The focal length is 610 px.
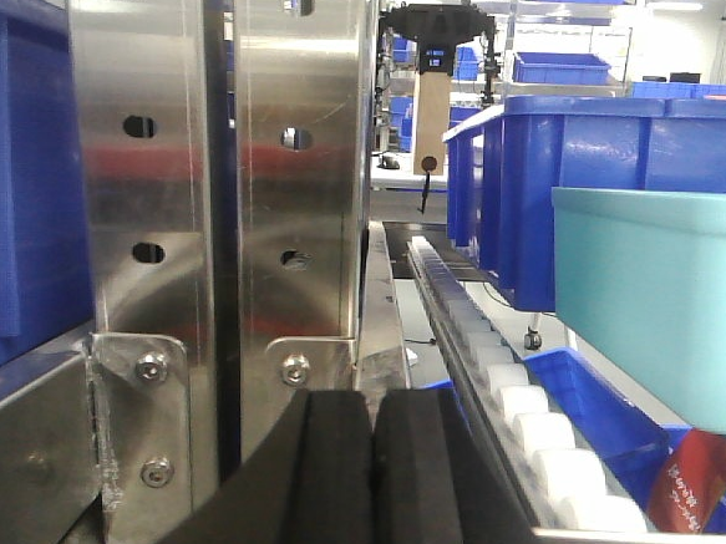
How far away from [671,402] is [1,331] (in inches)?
12.09

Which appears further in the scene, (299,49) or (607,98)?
(607,98)

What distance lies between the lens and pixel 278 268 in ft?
0.822

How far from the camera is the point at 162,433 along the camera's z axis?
0.884 feet

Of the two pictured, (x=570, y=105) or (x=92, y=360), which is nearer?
(x=92, y=360)

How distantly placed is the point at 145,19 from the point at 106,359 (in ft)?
0.451

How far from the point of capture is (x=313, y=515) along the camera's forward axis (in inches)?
3.28

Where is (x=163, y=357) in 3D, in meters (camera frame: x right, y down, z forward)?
(-0.083, 0.036, 0.259)

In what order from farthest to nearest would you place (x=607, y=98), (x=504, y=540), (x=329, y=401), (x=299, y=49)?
1. (x=607, y=98)
2. (x=299, y=49)
3. (x=329, y=401)
4. (x=504, y=540)

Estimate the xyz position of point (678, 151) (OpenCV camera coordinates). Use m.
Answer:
(0.242, -0.093, 0.473)

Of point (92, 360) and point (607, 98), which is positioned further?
point (607, 98)

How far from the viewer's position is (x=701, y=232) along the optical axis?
10.65 inches

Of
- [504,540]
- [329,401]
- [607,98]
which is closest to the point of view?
[504,540]

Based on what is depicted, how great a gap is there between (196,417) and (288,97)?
141 millimetres

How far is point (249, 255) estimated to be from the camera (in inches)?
9.77

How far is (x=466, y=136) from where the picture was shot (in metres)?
0.721

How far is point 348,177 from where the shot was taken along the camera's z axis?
0.238 meters

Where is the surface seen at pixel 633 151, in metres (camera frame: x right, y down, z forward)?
(0.209, -0.094, 0.475)

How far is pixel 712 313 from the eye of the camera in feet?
0.887

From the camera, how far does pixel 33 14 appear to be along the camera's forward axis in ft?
0.796

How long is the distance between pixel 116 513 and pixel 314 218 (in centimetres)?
16.4

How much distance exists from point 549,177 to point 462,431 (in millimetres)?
422

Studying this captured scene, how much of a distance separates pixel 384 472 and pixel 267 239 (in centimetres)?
16.6
